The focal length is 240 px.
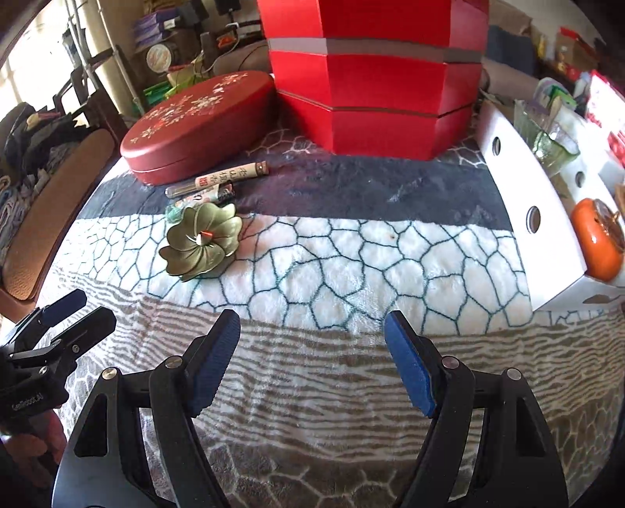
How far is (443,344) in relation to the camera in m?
0.135

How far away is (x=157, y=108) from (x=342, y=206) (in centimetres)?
38.4

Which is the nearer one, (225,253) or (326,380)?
(326,380)

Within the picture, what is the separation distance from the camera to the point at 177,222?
0.224 metres

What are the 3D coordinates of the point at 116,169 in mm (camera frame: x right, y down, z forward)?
(-383, -163, 340)

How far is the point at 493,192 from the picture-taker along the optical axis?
0.200 m

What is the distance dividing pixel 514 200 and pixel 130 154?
1.448ft

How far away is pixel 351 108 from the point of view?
0.200 m

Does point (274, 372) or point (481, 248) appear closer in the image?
point (274, 372)

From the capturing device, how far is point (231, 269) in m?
0.185

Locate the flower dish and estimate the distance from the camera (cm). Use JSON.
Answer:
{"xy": [203, 242], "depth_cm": 19.8}

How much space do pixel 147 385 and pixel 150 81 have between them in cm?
204.1

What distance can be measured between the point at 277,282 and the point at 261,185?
4.35 inches

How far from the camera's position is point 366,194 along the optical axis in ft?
0.698

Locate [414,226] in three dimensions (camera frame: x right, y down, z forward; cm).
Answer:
(8.6, -2.1, 18.7)

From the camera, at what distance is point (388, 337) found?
0.108 m

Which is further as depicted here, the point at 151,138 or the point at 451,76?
the point at 151,138

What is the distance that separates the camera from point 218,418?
12.3cm
